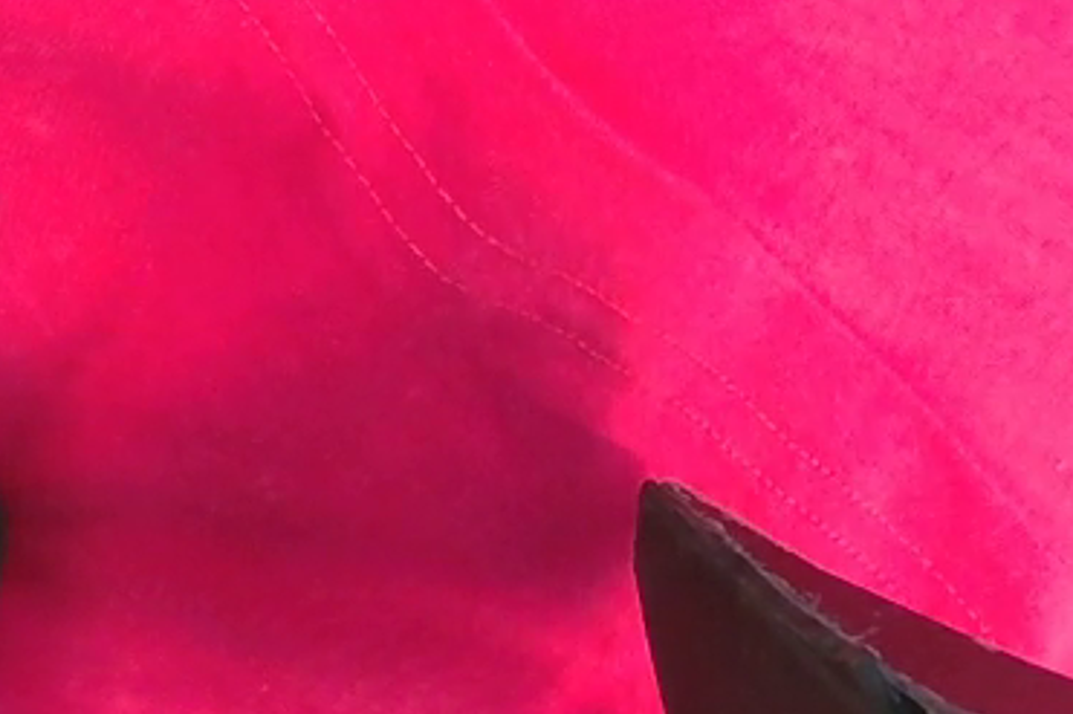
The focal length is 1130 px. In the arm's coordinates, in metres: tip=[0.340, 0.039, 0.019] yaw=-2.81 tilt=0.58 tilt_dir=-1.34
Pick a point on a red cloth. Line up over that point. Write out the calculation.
Red cloth: pixel (308, 99)
Going straight down, the gripper lands at: (312, 504)
Error right in the picture ≈ 0.000 m
Error up in the picture ≈ 0.052 m
Picture right, in the arm's axes = (cos(yaw), sin(yaw)) = (cos(-2.81), sin(-2.81)) = (-0.946, -0.326)
Picture up, in the arm's axes = (-sin(yaw), cos(yaw)) = (0.326, -0.946)
Move = error right * picture right + error up * picture up = 0.000 * (-0.946, -0.326) + 0.052 * (0.326, -0.946) = (0.017, -0.049) m
Goal = tip + move = (0.340, 0.039) + (0.017, -0.049) = (0.357, -0.010) m
Length of the move = sqrt(0.017^2 + (-0.049)^2) = 0.052 m
Lined up before the move (within 0.02 m)? 0.052 >= 0.02, so no
